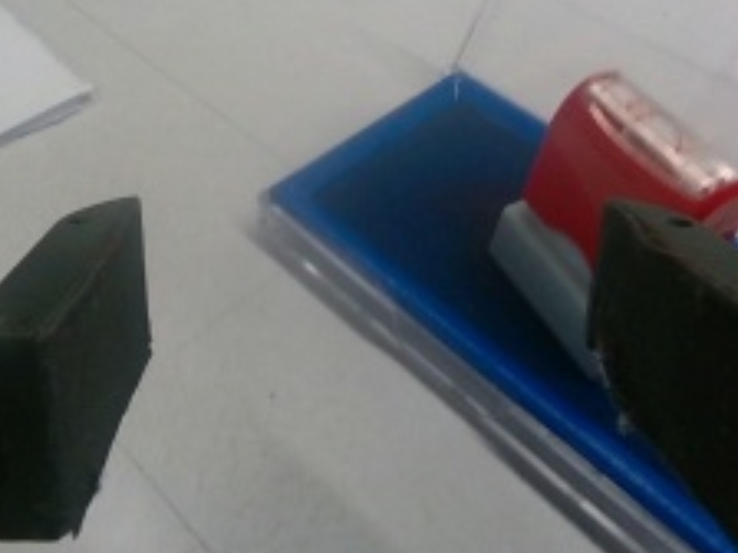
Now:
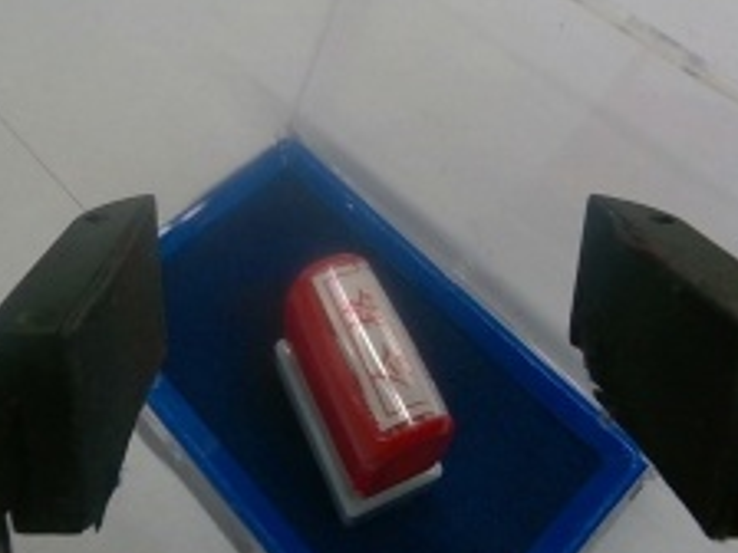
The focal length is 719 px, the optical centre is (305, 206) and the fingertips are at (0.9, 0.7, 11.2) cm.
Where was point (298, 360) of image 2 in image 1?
[535, 212]
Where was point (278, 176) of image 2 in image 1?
[450, 105]
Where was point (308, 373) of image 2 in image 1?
[552, 216]
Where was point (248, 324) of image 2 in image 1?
[453, 213]
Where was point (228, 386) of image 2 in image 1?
[446, 261]
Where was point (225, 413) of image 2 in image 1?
[445, 283]
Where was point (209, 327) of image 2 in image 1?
[415, 215]
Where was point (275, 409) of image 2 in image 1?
[496, 280]
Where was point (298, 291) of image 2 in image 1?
[556, 121]
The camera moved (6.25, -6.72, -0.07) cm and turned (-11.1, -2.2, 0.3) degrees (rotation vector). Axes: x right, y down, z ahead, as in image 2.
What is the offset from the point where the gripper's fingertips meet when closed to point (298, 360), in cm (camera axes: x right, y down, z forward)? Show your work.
Match in image 1: (535, 212)
Lens distortion: small
Without the rotation = (535, 212) rotated by (11.1, 2.2, -0.3) degrees = (570, 69)
Parallax in y = 69 - 360 = -291 px
Pixels from centre = 69 - 206 = -137 px
Depth = (focal length * move down - pixels from centre * move ahead) / parallax = (719 * (-6.72) - (-137) * (-0.07)) / (-291) = (-4831.68 - 9.59) / (-291) = -4841.27 / (-291) = 16.6 cm
Right of the camera = (x - centre x) * depth / focal length = (298 - 305) * 16.6 / 719 = -0.2 cm
Down from the camera = (y - centre y) * depth / focal length = (360 - 206) * 16.6 / 719 = 3.6 cm
Offset = (right, down, depth) - fingertips = (-0.2, 3.6, 16.6) - (0.9, 0.7, 11.2) = (-1.1, 2.9, 5.4) cm
Between the fingers? no
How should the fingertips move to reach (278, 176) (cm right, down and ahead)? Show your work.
Match in image 1: (450, 105)
Lens distortion: small
Without the rotation = (450, 105) rotated by (11.1, 2.2, -0.3) degrees = (486, -45)
Parallax in y = -45 - 176 = -221 px
Pixels from centre = -45 - 206 = -251 px
Depth = (focal length * move down - pixels from centre * move ahead) / parallax = (719 * (-6.72) - (-251) * (-0.07)) / (-221) = (-4831.68 - 17.57) / (-221) = -4849.25 / (-221) = 21.9 cm
Right of the camera = (x - centre x) * depth / focal length = (278 - 305) * 21.9 / 719 = -0.8 cm
Down from the camera = (y - centre y) * depth / focal length = (176 - 206) * 21.9 / 719 = -0.9 cm
Offset = (right, down, depth) - fingertips = (-0.8, -0.9, 21.9) - (0.9, 0.7, 11.2) = (-1.7, -1.6, 10.7) cm
Between the fingers? no
